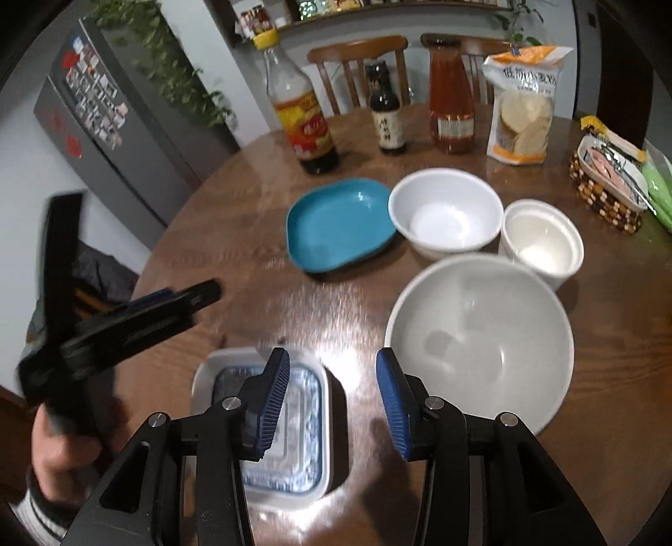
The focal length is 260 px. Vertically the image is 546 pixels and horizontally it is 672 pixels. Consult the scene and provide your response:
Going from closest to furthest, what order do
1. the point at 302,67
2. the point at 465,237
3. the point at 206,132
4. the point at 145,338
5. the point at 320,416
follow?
the point at 145,338
the point at 320,416
the point at 465,237
the point at 302,67
the point at 206,132

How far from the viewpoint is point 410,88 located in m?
0.993

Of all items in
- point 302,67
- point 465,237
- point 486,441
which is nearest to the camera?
point 486,441

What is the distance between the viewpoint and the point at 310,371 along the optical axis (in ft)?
0.745

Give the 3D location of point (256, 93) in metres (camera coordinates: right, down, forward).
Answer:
(-0.401, -1.006, 1.027)

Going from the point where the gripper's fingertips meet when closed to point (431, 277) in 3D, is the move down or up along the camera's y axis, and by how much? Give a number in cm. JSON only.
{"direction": "up", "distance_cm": 4.4}

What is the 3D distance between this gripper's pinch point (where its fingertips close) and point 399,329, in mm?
66

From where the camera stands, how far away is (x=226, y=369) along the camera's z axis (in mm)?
251

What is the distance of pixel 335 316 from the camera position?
255mm

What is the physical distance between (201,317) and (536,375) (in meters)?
0.369

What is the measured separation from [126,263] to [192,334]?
5.963ft

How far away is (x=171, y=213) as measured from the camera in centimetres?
121.4

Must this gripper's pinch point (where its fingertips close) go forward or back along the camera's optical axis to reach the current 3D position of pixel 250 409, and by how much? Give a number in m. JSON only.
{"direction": "back", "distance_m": 0.054}

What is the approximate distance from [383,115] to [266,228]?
0.240 metres

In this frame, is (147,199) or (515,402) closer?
(515,402)

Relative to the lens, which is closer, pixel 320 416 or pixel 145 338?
pixel 145 338

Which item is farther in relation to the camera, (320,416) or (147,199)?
(147,199)

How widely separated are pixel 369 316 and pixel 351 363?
0.159ft

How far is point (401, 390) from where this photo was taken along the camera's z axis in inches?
3.36

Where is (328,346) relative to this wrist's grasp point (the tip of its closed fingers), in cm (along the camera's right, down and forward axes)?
(-0.6, 1.9, 11.0)

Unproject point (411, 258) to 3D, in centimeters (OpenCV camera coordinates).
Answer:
(8.3, -3.1, 26.5)

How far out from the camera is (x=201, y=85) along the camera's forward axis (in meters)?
0.900

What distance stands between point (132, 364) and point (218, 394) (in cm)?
21.1

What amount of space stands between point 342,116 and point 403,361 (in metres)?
0.568

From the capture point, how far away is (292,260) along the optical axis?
0.923 ft

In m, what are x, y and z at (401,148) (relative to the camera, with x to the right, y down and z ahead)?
(0.106, -0.218, 0.355)

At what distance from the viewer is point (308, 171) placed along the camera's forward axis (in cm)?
38.9
